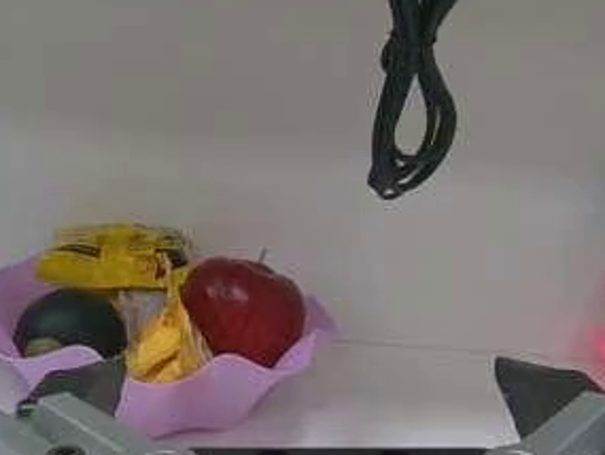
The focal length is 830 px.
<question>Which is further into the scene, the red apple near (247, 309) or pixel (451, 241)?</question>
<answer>pixel (451, 241)</answer>
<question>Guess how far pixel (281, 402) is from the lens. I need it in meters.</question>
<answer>0.512</answer>
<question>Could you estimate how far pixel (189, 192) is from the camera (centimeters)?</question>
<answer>59.5</answer>
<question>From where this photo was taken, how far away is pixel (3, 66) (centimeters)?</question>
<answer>55.9</answer>
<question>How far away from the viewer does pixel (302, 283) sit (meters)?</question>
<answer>0.621</answer>
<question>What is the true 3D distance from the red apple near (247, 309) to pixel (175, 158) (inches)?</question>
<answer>6.3</answer>
